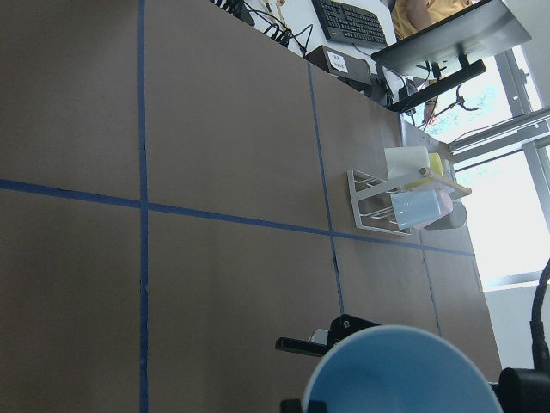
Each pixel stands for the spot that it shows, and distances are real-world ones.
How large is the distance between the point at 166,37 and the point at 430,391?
0.587 meters

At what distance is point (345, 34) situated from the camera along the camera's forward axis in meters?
1.289

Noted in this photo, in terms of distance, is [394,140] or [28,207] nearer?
[28,207]

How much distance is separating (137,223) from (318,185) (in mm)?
401

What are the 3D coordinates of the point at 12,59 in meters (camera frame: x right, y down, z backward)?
(-0.289, -0.164, -0.437)

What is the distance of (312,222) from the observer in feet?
2.459

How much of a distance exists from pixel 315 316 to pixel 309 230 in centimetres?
15.4

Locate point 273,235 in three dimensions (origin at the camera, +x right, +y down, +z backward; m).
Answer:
(-0.003, 0.044, -0.664)

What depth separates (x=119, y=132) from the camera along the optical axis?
0.509 metres

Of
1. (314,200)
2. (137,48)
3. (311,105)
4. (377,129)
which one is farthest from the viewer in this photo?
(377,129)

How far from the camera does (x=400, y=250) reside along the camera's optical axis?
0.975 m

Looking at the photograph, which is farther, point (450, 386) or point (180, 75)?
point (180, 75)

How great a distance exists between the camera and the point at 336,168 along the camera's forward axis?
86.2 cm

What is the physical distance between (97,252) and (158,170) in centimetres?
13.9

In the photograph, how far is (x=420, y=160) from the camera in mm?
812

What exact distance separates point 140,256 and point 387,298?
0.575 m

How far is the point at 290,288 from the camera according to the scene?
0.659 meters

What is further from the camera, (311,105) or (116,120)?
(311,105)

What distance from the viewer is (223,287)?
56.0cm

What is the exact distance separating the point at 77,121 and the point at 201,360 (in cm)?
32.7

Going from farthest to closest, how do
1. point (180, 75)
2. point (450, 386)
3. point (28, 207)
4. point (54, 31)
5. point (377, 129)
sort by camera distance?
point (377, 129)
point (180, 75)
point (54, 31)
point (28, 207)
point (450, 386)

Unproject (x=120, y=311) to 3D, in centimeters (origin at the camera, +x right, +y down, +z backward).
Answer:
(-17.4, 11.5, -44.9)

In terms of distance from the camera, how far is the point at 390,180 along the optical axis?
81.8cm
